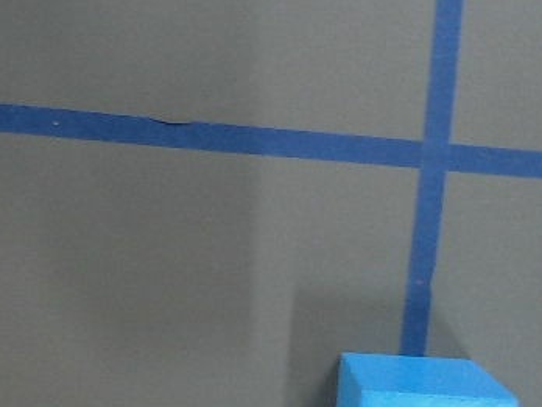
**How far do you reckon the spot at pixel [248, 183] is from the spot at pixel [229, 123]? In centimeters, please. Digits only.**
2.2

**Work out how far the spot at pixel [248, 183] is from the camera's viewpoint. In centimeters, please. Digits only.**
26.4

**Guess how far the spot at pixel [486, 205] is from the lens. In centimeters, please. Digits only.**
26.8

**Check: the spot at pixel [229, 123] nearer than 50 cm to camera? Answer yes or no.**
yes

